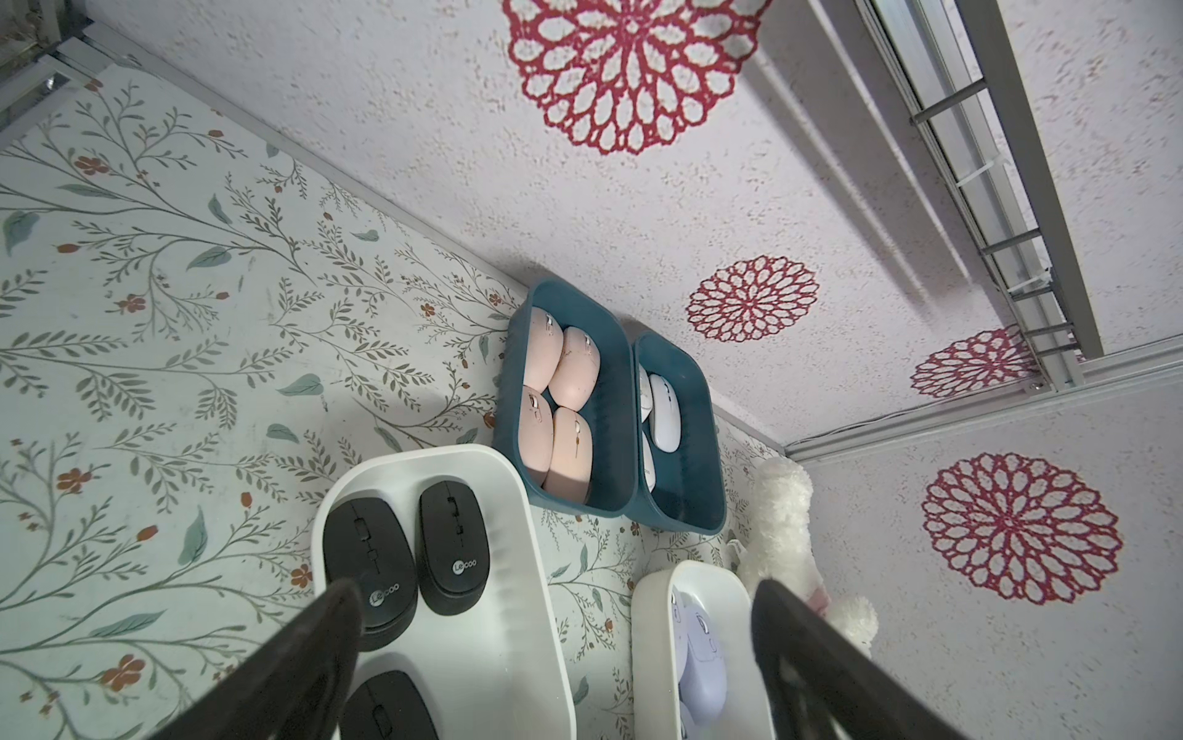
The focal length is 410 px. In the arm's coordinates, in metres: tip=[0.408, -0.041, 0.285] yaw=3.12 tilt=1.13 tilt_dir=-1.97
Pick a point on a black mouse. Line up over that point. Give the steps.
Black mouse: pixel (453, 538)
Where the gripper would land: (316, 618)
Gap right in the picture ≈ 0.082 m
Gap up in the picture ≈ 0.054 m
Picture right, in the arm's axes = (cos(yaw), sin(yaw)) = (cos(3.12), sin(3.12)) = (-1.000, 0.022)
Picture up, in the arm's axes = (-sin(yaw), cos(yaw)) = (-0.022, -1.000)
Move = gap right * picture right + gap up * picture up = 0.082 * (-1.000, 0.022) + 0.054 * (-0.022, -1.000) = (-0.083, -0.052) m
Goal = tip + move = (0.408, -0.041) + (-0.083, -0.052) = (0.325, -0.093) m
Length of the move = sqrt((-0.083)^2 + (-0.052)^2) = 0.098 m
Lined up already (within 0.02 m)? 0.098 >= 0.02, so no
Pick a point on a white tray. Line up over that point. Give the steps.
White tray: pixel (482, 658)
Where the gripper would land: (316, 618)
Gap right in the picture ≈ 0.132 m
Gap up in the picture ≈ -0.026 m
Picture right, in the arm's axes = (cos(yaw), sin(yaw)) = (cos(3.12), sin(3.12)) = (-1.000, 0.022)
Picture up, in the arm's axes = (-sin(yaw), cos(yaw)) = (-0.022, -1.000)
Move = gap right * picture right + gap up * picture up = 0.132 * (-1.000, 0.022) + (-0.026) * (-0.022, -1.000) = (-0.131, 0.029) m
Goal = tip + move = (0.408, -0.041) + (-0.131, 0.029) = (0.277, -0.012) m
Length of the move = sqrt((-0.131)^2 + 0.029^2) = 0.134 m
Lined up already (within 0.02 m)? 0.134 >= 0.02, so no
